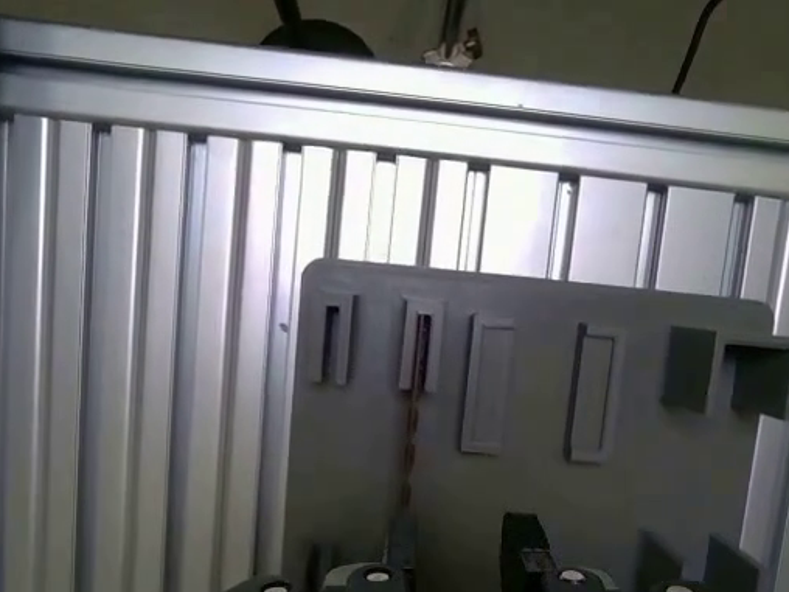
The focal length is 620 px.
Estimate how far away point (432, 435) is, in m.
0.266
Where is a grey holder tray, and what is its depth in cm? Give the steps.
Location: (590, 407)
Endpoints: (289, 464), (745, 506)
Size in pixels = sqrt((745 - 289)^2 + (506 - 464)^2) = 458 px
Actual size ≈ 20.7 cm
Depth = focal length * actual size / size in pixels = 620 * 20.7 / 458 = 28.0 cm
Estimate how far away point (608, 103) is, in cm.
26.0
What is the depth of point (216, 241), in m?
0.261
